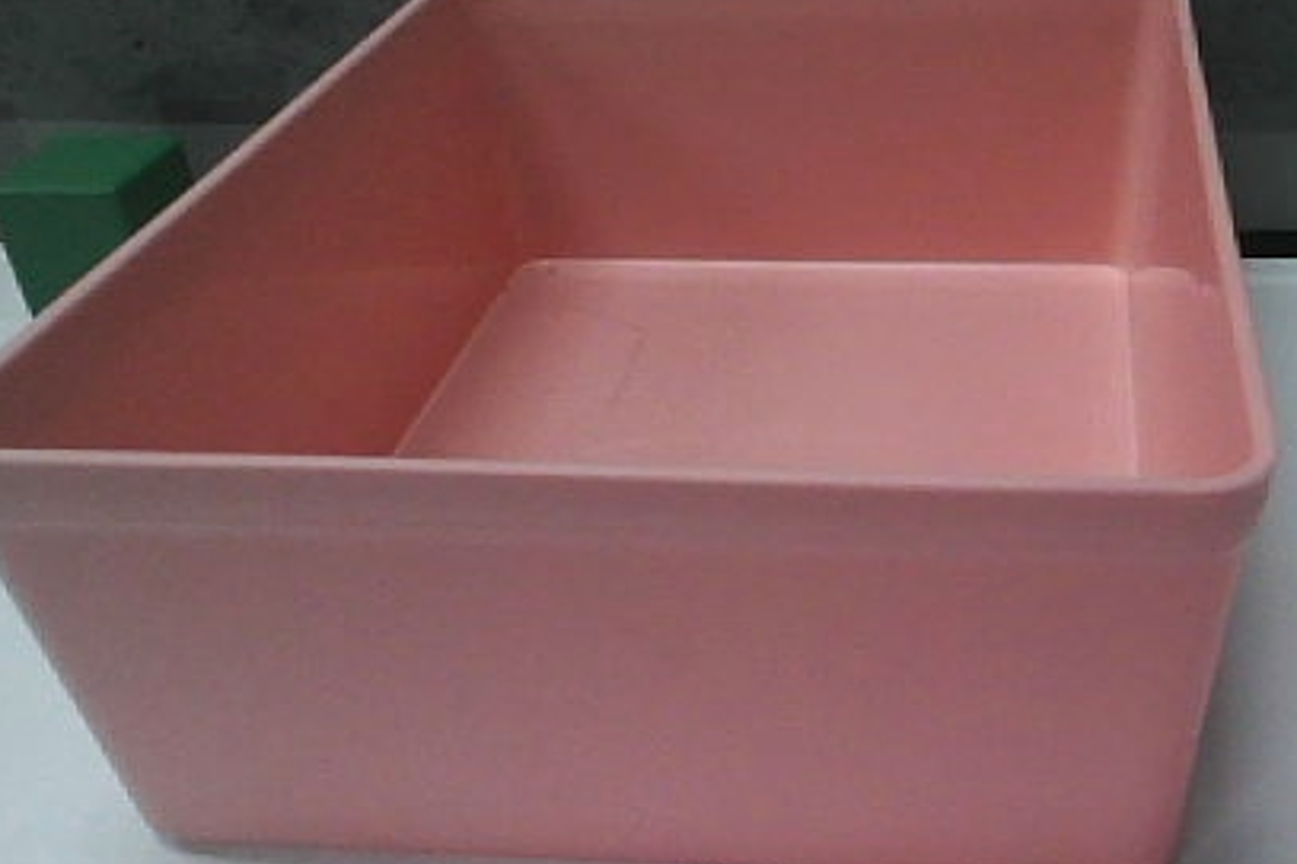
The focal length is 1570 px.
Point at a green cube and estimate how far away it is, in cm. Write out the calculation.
Position in the image: (84, 192)
Edges: (6, 253), (152, 134)
Size in pixels = √((152 - 6)² + (253 - 134)²) = 188 px
Real size ≈ 6.4 cm
Distance = focal length × real size / size in pixels = 1570 × 6.4 / 188 = 53.4 cm
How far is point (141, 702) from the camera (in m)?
0.31
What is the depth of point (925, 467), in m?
0.45
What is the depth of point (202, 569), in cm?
28.4
